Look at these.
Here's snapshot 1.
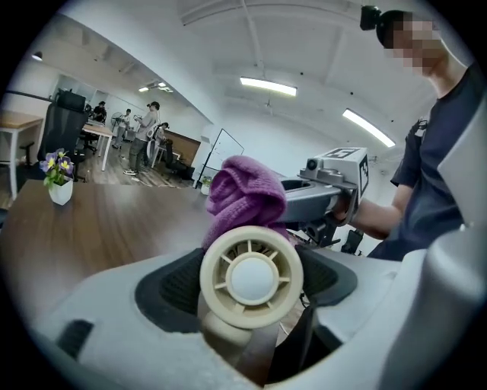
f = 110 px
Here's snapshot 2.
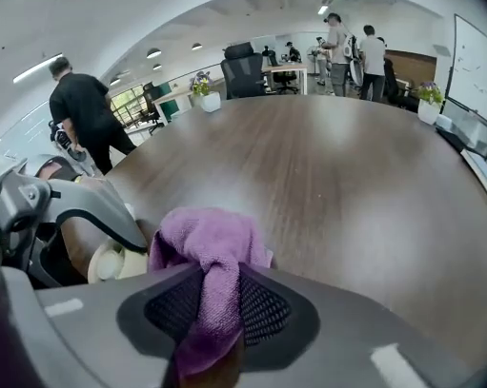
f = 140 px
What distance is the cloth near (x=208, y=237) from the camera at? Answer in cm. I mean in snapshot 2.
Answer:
About 10 cm
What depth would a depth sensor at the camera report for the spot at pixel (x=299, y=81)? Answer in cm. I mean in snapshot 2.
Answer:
About 323 cm
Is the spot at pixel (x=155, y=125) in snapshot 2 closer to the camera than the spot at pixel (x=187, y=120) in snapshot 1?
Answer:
Yes
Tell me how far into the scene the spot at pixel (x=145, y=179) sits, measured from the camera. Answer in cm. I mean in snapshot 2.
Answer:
About 27 cm
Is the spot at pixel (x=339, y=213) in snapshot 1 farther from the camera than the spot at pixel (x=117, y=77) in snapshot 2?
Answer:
No
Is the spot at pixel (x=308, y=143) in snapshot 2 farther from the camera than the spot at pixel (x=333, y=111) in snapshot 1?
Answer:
No
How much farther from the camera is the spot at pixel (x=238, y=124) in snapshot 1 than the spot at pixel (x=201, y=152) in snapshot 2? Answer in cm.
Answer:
313 cm
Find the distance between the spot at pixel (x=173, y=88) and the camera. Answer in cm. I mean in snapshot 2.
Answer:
About 192 cm
